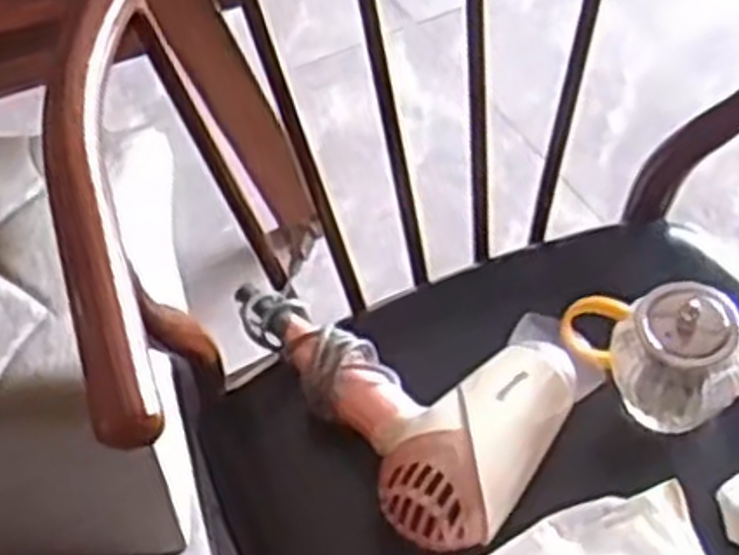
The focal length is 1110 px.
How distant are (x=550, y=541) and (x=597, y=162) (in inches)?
39.25

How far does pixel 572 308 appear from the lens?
2.472ft

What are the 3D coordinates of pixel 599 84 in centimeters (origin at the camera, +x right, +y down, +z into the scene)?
(34.5, -29.0, 164.6)

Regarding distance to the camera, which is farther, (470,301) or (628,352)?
(470,301)

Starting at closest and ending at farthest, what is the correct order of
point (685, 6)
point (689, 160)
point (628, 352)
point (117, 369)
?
point (117, 369), point (628, 352), point (689, 160), point (685, 6)

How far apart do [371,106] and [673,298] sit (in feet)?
3.346

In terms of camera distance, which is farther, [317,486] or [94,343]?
[317,486]

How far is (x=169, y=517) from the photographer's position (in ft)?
3.598

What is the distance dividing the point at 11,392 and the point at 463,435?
42.5 centimetres

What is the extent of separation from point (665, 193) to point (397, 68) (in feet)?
2.777

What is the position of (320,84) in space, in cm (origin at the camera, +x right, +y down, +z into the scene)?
(-7.2, -28.9, 167.0)

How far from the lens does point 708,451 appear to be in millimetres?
801

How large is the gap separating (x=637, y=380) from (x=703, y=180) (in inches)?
35.66

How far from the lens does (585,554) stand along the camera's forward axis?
0.650 metres

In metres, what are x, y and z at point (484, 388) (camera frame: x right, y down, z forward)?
(0.073, 0.071, 0.695)

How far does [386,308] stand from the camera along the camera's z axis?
0.891 metres

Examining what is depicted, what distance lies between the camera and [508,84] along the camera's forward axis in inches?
69.23

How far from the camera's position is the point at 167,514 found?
42.96 inches

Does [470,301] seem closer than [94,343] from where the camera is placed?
No

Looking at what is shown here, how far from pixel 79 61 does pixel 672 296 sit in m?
0.384

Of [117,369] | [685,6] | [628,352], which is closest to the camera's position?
[117,369]

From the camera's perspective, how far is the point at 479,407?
0.676 metres

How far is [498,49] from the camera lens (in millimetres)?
1756
